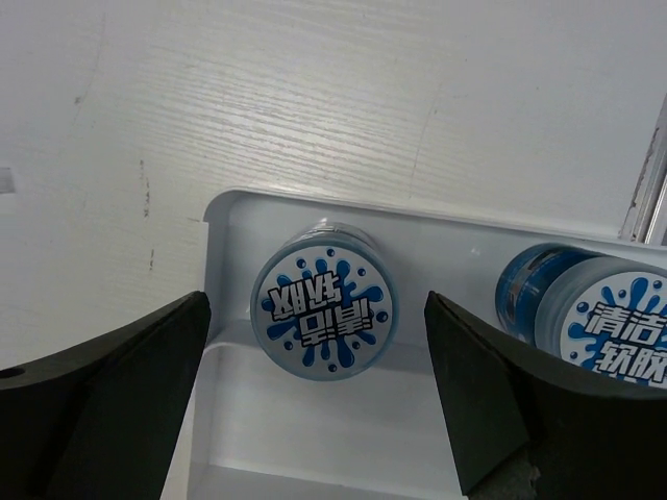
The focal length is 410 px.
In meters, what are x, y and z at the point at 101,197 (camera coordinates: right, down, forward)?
(-0.140, -0.035, 0.243)

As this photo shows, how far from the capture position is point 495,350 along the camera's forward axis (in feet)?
0.30

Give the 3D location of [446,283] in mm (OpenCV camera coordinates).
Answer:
(67, 16, 242)

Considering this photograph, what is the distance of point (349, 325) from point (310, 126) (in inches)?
4.73

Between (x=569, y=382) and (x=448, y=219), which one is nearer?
(x=569, y=382)

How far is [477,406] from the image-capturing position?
0.10 meters

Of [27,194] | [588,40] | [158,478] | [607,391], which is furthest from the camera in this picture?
[27,194]

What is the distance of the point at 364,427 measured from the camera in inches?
10.10

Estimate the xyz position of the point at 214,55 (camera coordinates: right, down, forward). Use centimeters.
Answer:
(-6.7, -11.3, 22.8)

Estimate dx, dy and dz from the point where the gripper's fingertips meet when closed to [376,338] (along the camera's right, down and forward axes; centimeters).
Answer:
(2.5, 1.9, 2.6)

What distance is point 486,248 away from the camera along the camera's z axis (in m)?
0.24

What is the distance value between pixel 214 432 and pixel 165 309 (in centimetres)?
17.3

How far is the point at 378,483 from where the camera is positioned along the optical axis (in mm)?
263

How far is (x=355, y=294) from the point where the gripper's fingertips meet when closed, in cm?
2.8

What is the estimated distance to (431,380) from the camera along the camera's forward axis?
25.0cm

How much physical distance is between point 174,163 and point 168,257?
57 millimetres

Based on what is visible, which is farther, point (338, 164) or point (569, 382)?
point (338, 164)

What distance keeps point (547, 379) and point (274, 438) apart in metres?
0.22

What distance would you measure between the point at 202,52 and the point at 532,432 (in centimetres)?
24.0

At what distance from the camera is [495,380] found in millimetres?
87

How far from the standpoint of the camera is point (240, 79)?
0.23m

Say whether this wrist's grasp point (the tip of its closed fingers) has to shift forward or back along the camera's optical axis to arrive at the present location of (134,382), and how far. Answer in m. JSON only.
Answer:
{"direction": "back", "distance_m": 0.054}

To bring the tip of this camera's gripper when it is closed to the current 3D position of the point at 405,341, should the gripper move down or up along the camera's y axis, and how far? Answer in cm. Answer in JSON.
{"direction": "down", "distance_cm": 3.5}

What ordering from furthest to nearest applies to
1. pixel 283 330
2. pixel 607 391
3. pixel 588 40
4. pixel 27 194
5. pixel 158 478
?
pixel 27 194, pixel 588 40, pixel 283 330, pixel 158 478, pixel 607 391

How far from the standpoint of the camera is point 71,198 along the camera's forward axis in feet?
0.80

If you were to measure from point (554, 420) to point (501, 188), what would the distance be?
0.629 feet

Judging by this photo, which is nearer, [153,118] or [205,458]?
[153,118]
